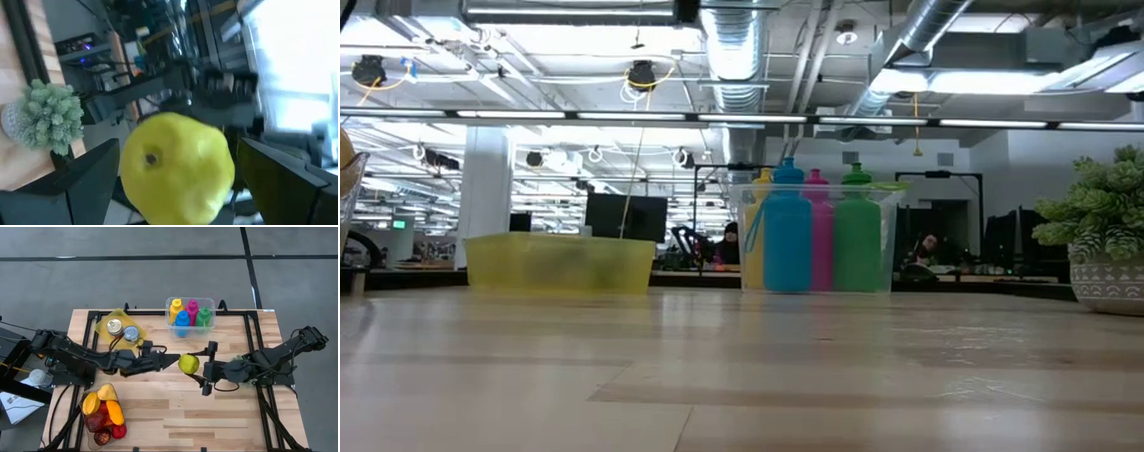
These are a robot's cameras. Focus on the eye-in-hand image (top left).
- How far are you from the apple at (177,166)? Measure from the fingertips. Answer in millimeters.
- 14 millimeters.
